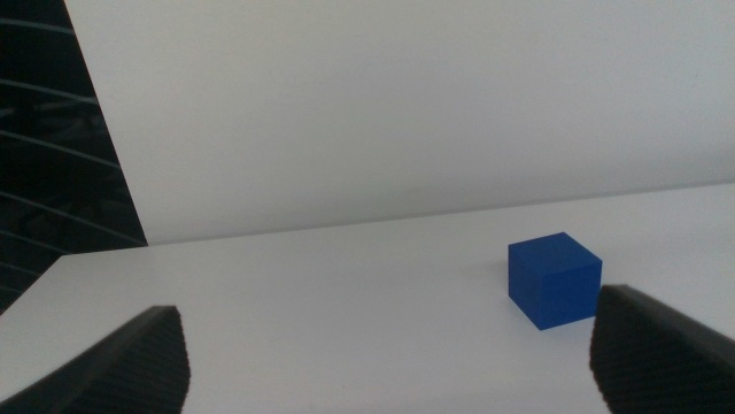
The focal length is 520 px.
The width of the blue cube is 8 cm.
From where the picture was taken, the blue cube is about 39 cm away.
